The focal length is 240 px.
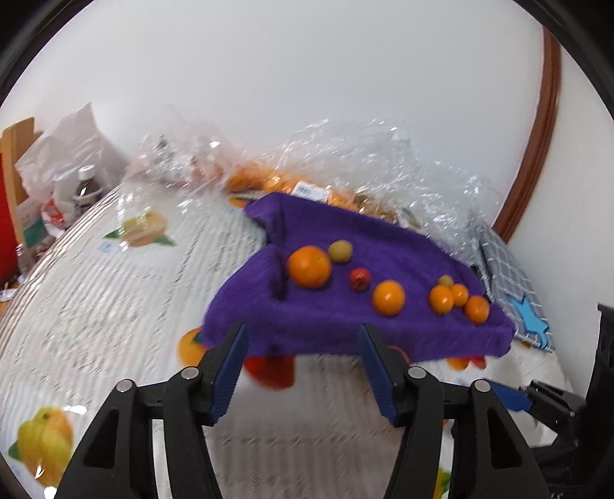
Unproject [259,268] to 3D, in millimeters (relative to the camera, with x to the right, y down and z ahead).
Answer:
(-32, 2, 174)

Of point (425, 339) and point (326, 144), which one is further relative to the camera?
point (326, 144)

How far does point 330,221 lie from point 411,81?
1.261ft

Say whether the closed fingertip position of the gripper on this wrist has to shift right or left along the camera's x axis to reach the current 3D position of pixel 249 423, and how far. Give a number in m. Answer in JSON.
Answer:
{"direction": "left", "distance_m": 0.032}

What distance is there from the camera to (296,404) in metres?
0.14

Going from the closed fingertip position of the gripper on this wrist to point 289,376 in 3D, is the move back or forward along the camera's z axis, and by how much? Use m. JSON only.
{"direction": "forward", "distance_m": 0.021}

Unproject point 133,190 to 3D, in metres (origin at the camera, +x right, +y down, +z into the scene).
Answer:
(-0.192, -0.086, 0.205)

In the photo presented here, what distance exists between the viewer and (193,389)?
67 mm

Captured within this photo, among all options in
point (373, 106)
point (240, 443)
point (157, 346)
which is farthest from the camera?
point (373, 106)

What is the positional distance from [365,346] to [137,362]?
0.14 metres

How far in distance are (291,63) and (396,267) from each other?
41.4 centimetres

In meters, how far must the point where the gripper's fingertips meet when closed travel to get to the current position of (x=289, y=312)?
0.02

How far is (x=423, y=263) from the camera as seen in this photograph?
0.35m

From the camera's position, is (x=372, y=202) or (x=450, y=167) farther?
(x=450, y=167)

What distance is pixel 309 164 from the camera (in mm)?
391

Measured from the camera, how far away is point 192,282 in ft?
0.62

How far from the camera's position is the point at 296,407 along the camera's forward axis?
133 mm

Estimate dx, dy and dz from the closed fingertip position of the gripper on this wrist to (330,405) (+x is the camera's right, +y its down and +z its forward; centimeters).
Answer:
(1.9, 6.0, 1.0)

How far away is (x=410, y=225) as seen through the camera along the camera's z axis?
381mm

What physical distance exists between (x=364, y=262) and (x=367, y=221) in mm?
81

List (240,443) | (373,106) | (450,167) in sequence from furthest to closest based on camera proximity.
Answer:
1. (450,167)
2. (373,106)
3. (240,443)

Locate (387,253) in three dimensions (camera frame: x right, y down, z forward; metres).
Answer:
(0.124, -0.019, 0.334)

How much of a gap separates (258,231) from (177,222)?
0.333 feet

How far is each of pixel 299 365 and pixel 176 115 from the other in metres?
0.49

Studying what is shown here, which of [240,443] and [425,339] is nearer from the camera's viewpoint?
[240,443]

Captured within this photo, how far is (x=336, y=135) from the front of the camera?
1.238 ft

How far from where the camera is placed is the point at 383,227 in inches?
13.57
